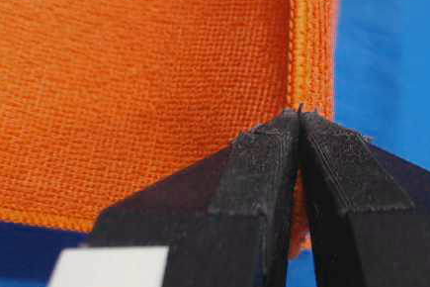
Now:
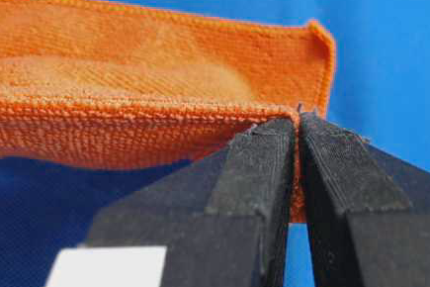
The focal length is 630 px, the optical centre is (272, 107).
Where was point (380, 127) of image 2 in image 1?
out of view
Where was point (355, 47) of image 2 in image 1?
out of view
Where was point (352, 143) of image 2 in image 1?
on the gripper
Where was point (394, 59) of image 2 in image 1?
out of view
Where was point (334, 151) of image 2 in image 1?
on the gripper
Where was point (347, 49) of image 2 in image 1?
out of view
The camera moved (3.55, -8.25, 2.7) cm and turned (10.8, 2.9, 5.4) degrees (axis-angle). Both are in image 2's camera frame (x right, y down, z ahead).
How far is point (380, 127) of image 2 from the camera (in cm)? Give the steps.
In image 1: out of view, so can't triangulate
Estimated depth ≈ 25.0 cm
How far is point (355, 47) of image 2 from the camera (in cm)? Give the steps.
In image 1: out of view, so can't triangulate
Estimated depth ≈ 26.3 cm
